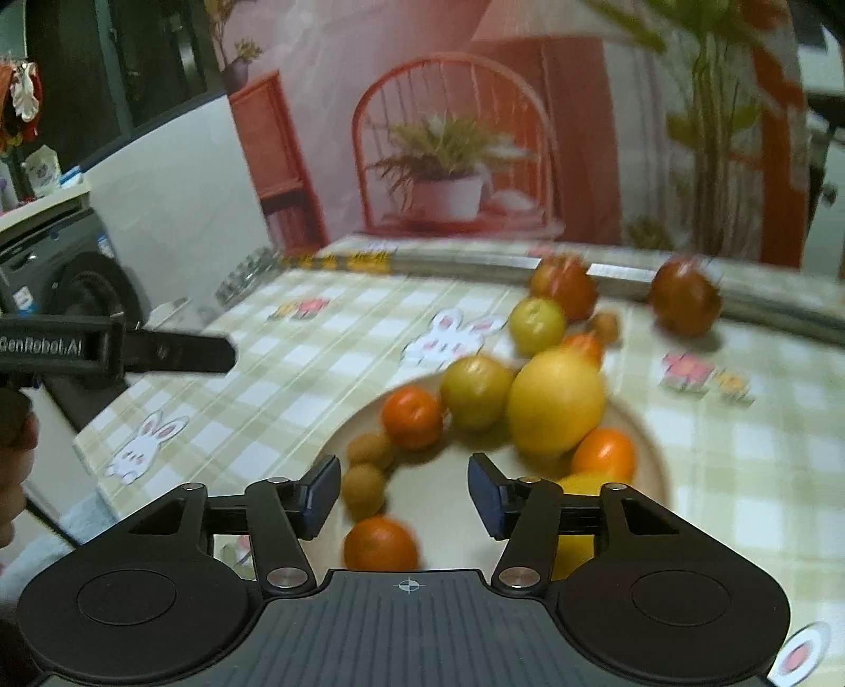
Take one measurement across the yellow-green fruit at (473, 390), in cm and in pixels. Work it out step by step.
Real size ≈ 5.0 cm
Edges: (463, 430), (484, 355)
Apparent size = √((484 - 463)² + (430 - 355)²) = 78 px
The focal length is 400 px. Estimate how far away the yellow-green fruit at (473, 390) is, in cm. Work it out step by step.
Distance = focal length × real size / apparent size = 400 × 5.0 / 78 = 25.6 cm
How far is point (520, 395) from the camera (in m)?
0.215
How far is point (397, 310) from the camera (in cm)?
44.7
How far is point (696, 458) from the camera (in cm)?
19.8
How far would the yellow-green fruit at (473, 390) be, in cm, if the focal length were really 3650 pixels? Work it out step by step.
Distance = focal length × real size / apparent size = 3650 × 5.0 / 78 = 234.0 cm
